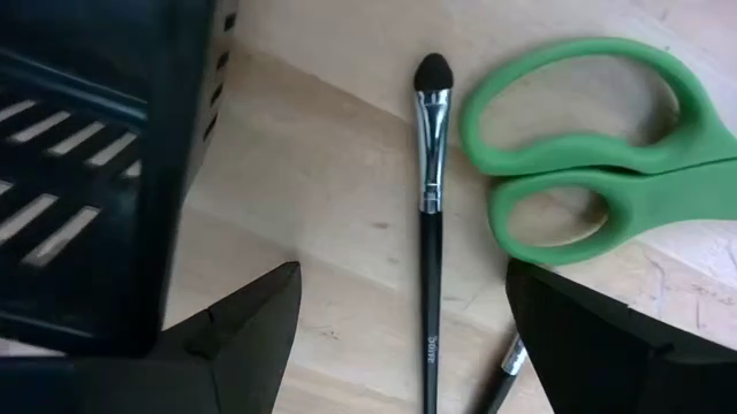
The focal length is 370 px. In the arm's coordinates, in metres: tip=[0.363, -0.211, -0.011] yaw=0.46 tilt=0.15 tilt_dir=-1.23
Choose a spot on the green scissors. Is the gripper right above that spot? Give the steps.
Green scissors: pixel (599, 150)
Going straight down, the gripper lands at: (406, 275)
Error right in the image: about 0.041 m
Error up in the image: about 0.041 m
Image right, in the arm's axes = (cos(yaw), sin(yaw)) = (cos(0.46), sin(0.46)) = (0.896, 0.444)
Image up, in the arm's axes = (-sin(yaw), cos(yaw)) = (-0.444, 0.896)
Move = error right * image right + error up * image up = 0.041 * (0.896, 0.444) + 0.041 * (-0.444, 0.896) = (0.019, 0.055) m
Goal = tip + move = (0.363, -0.211) + (0.019, 0.055) = (0.382, -0.156) m
Length of the move = sqrt(0.019^2 + 0.055^2) = 0.058 m
Lined up (within 0.02 m)? 0.058 >= 0.02, so no
